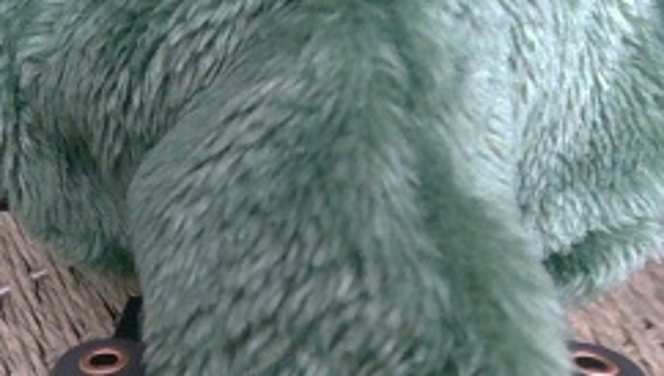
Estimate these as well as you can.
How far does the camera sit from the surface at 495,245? 2.6 inches
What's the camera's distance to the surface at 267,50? 2.8 inches
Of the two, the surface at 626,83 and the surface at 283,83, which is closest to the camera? The surface at 283,83
